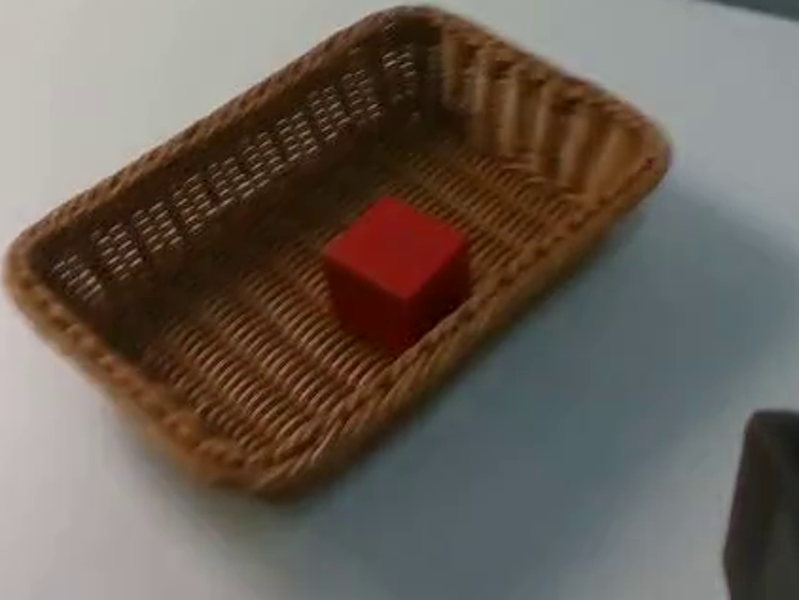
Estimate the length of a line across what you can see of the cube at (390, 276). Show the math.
Real span ≈ 7.1 cm
Edge pixels: (341, 321), (449, 224)
Span in pixels = √((449 − 341)² + (321 − 224)²) = 145 px
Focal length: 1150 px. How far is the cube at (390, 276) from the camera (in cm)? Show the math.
Depth = focal length × real span ÷ span in pixels = 1150 × 7.1 ÷ 145 = 56.3 cm
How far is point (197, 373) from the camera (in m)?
0.548
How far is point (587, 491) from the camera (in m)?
0.500
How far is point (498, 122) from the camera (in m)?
0.637
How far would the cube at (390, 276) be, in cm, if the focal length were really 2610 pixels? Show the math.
Depth = focal length × real span ÷ span in pixels = 2610 × 7.1 ÷ 145 = 127.8 cm
